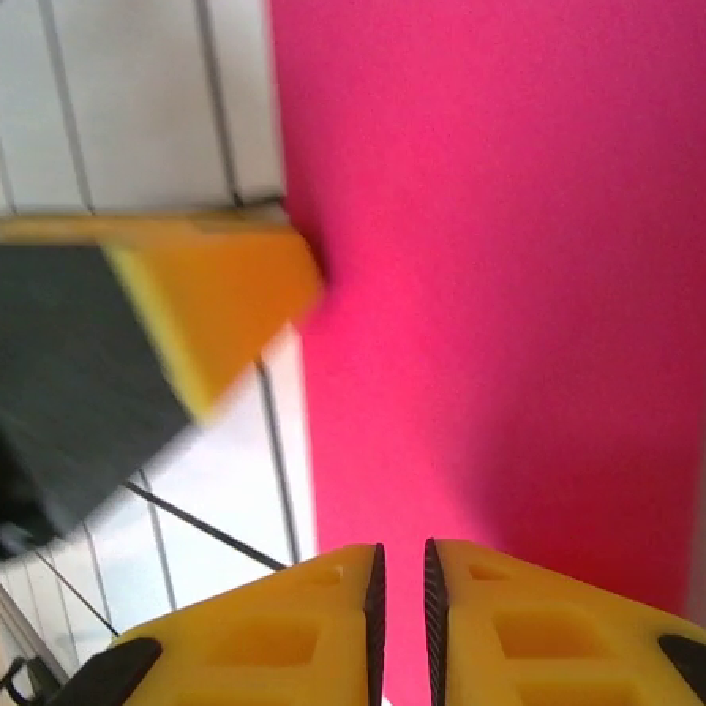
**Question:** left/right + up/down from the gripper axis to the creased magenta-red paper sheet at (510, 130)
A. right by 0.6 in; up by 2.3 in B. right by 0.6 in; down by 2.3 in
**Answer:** A. right by 0.6 in; up by 2.3 in

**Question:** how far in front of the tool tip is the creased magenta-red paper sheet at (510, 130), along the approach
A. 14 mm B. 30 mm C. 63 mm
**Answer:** B. 30 mm

